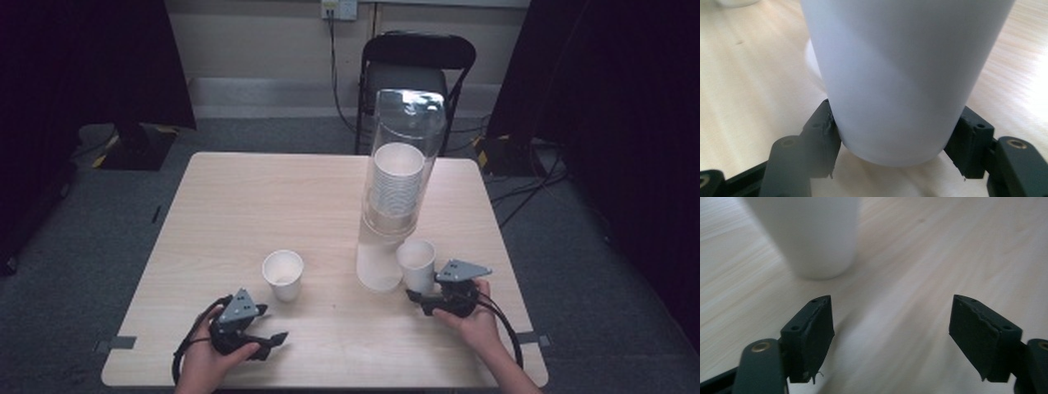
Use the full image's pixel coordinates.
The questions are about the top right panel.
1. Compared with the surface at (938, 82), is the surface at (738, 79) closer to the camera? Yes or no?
No.
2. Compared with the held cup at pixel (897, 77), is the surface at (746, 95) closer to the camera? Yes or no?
No.
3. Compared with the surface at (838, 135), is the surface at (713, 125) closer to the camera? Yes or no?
No.
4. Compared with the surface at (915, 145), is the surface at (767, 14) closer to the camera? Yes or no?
No.
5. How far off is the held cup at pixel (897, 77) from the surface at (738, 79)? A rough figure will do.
16 cm.
